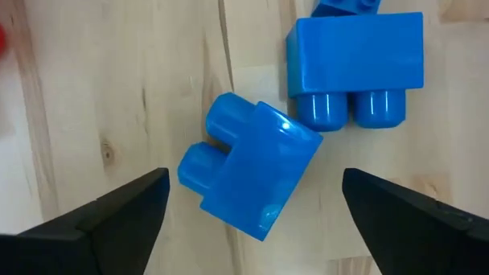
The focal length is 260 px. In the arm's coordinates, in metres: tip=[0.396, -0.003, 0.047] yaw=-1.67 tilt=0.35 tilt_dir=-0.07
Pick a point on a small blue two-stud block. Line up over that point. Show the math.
Small blue two-stud block: at (248, 176)
Where the gripper would land: (254, 170)
Error right in the picture ≈ -0.004 m
Error up in the picture ≈ -0.003 m
Picture right, in the arm's axes = (cos(yaw), sin(yaw)) = (cos(-1.67), sin(-1.67)) = (-0.099, -0.995)
Picture up, in the arm's axes = (-sin(yaw), cos(yaw)) = (0.995, -0.099)
Move = error right × picture right + error up × picture up = -0.004 × (-0.099, -0.995) + (-0.003) × (0.995, -0.099) = (-0.003, 0.004) m
Target = tip + move = (0.396, -0.003) + (-0.003, 0.004) = (0.393, 0.001) m
Distance to move = √((-0.003)² + 0.004²) = 0.005 m
Lined up before moving (within 0.02 m)? 0.005 < 0.02, so yes
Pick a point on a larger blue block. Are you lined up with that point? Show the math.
Larger blue block: at (353, 57)
Where the gripper would land: (254, 170)
Error right in the picture ≈ 0.050 m
Error up in the picture ≈ 0.056 m
Picture right, in the arm's axes = (cos(yaw), sin(yaw)) = (cos(-1.67), sin(-1.67)) = (-0.099, -0.995)
Picture up, in the arm's axes = (-sin(yaw), cos(yaw)) = (0.995, -0.099)
Move = error right × picture right + error up × picture up = 0.050 × (-0.099, -0.995) + 0.056 × (0.995, -0.099) = (0.051, -0.055) m
Target = tip + move = (0.396, -0.003) + (0.051, -0.055) = (0.447, -0.058) m
Distance to move = √(0.051² + (-0.055)²) = 0.075 m
Lined up (within 0.02 m)? 0.075 ≥ 0.02, so no
